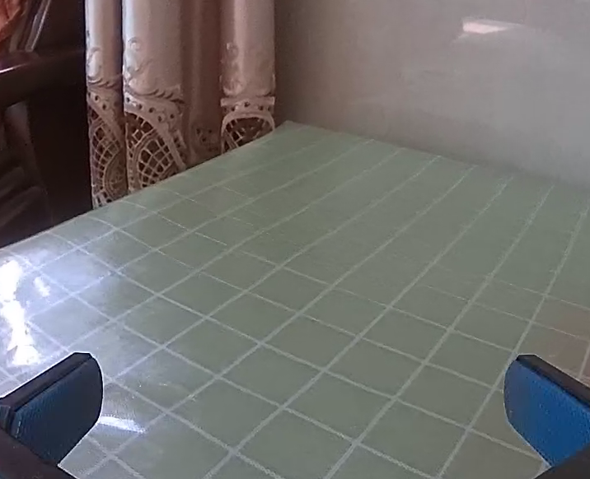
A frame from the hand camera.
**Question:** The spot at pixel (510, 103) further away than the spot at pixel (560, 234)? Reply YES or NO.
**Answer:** YES

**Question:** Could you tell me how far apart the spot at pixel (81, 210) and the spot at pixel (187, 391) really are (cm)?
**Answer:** approx. 55.4 centimetres

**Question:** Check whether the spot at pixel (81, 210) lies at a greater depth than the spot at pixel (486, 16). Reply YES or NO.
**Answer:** YES

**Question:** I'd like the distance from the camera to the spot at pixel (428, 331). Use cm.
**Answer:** approx. 31.4 centimetres

